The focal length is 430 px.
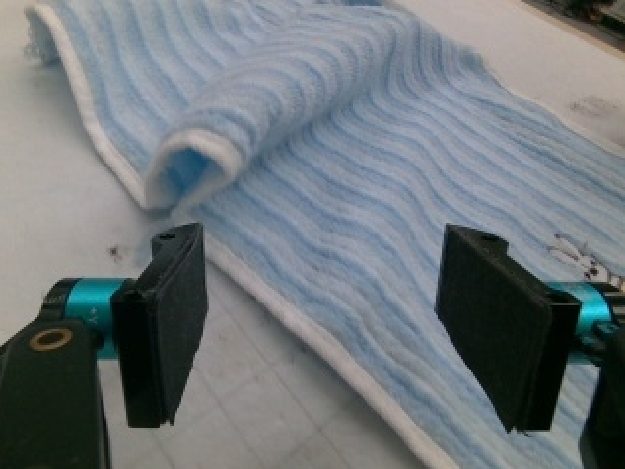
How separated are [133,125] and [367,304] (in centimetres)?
13.5

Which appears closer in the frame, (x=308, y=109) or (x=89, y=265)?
(x=89, y=265)

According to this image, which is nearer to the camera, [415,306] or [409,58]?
[415,306]

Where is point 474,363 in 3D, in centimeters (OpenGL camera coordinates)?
(3.3, -2.7, -9.0)

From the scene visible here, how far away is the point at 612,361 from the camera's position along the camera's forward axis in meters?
0.07

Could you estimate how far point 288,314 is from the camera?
0.15m

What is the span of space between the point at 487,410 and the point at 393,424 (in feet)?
0.12

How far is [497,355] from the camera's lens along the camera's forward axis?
8.2 centimetres

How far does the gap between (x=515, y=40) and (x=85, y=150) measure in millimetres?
383

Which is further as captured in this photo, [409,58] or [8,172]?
[409,58]

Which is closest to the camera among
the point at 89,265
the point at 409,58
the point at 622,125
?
the point at 89,265

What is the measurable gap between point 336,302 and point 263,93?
0.09 m

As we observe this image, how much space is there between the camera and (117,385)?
0.10m

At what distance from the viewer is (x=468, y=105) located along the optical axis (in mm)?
280

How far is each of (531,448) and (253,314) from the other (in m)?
0.10

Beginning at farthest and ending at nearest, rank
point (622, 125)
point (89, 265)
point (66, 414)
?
1. point (622, 125)
2. point (89, 265)
3. point (66, 414)

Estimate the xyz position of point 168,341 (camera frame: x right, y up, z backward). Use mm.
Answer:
(-25, -19, -73)

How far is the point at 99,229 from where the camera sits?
0.504 ft

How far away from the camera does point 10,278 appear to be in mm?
132

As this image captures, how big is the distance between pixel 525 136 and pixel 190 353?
0.27 metres

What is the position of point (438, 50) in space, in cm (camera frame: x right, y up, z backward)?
(8.1, 11.9, -28.1)

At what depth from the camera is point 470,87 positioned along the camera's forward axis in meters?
0.29

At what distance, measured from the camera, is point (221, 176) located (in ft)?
0.51
